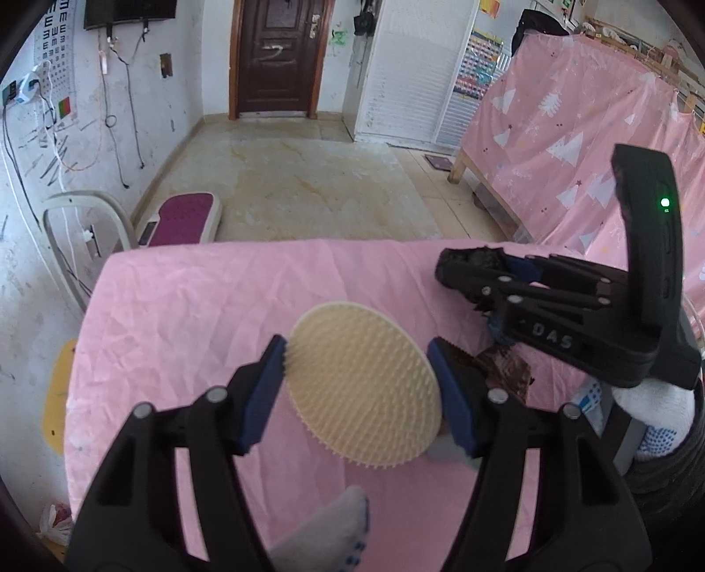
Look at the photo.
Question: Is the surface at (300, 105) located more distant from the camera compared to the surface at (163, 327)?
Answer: yes

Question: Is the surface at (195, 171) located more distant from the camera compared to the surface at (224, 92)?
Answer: no

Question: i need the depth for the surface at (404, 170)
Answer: around 193 centimetres

